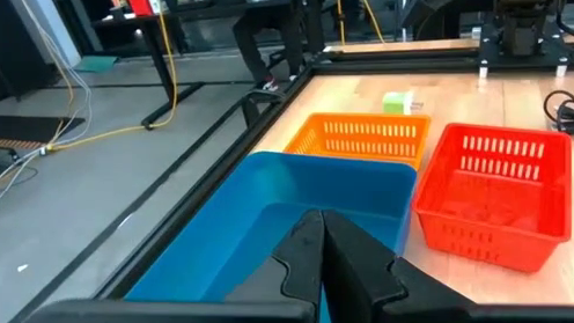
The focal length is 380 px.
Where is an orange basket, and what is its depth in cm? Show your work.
Position in the image: (384, 137)
Opposite edges: (302, 127), (423, 143)
Span in pixels = √((423 − 302)² + (143 − 127)²) = 122 px
Physical span ≈ 15.1 cm
Depth = focal length × physical span / span in pixels = 380 × 15.1 / 122 = 47.0 cm
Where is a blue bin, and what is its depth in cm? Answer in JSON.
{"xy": [278, 185], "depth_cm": 43.6}
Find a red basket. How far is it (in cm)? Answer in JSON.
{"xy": [492, 200], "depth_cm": 38.5}
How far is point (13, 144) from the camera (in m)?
3.061
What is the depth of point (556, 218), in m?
0.299
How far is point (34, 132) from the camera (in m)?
3.198
